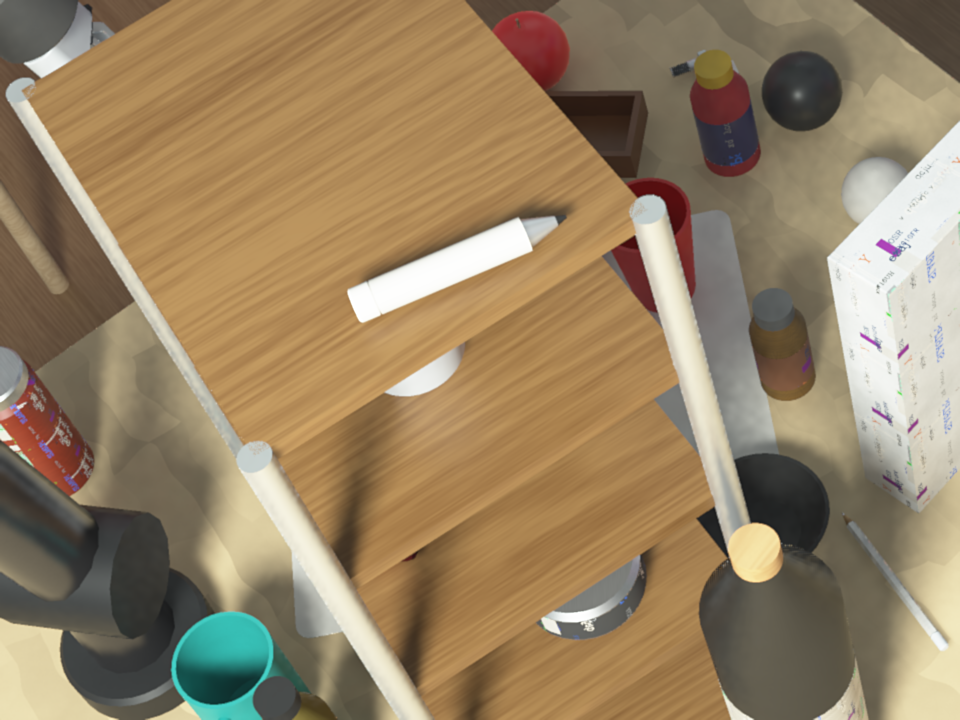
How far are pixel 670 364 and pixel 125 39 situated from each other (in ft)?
1.177

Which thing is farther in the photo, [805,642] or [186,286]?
[805,642]

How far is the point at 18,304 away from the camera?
2.944m

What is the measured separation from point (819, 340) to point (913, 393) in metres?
0.229

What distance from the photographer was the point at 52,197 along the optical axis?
303.7 centimetres

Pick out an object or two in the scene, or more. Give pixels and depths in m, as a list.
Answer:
- bottle (779,633): 1.288 m

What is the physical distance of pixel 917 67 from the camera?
182.3 centimetres

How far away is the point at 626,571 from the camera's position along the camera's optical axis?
141.3 centimetres

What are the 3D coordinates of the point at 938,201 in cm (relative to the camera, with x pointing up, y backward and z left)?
(10.2, -139.6, -29.4)

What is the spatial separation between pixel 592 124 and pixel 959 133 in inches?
19.61

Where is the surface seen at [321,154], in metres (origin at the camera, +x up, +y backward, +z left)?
(0.109, -1.153, 0.084)

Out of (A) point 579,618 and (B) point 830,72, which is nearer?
(A) point 579,618

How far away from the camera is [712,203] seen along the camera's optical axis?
179.5cm

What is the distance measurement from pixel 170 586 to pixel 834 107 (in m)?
0.658

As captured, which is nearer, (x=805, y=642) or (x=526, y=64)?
(x=805, y=642)

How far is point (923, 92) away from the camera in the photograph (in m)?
1.807

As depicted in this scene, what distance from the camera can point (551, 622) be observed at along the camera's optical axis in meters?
1.417

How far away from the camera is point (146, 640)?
1.616 m
